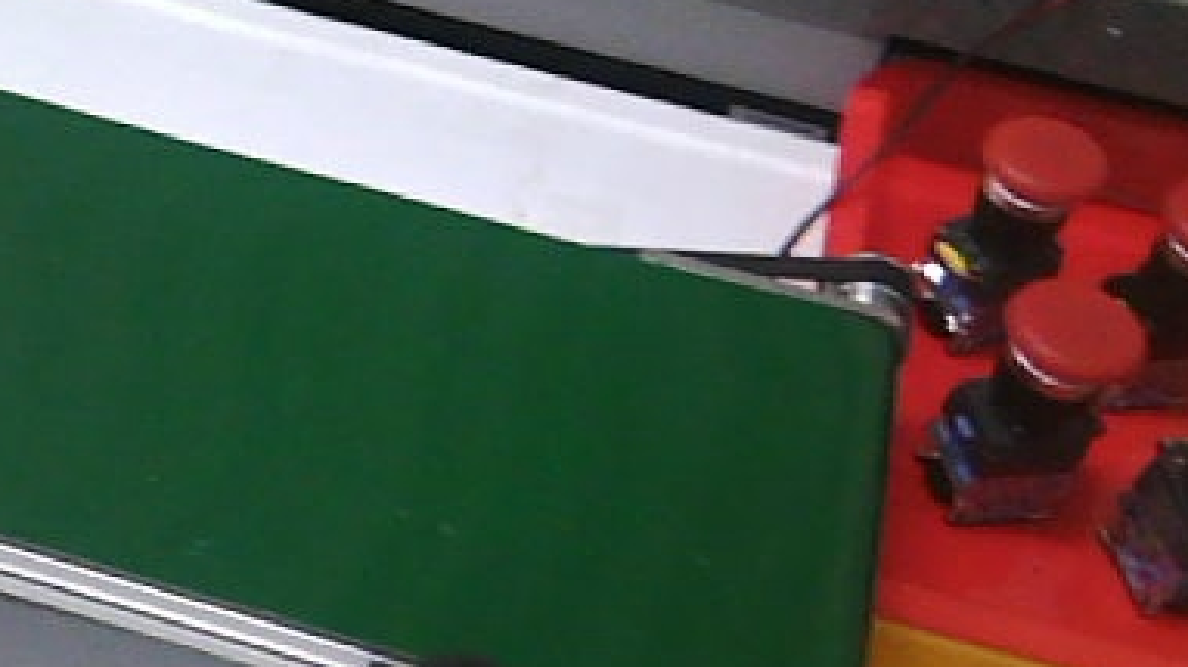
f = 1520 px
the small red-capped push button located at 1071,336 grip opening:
1.4 inches
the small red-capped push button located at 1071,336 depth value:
16.6 inches
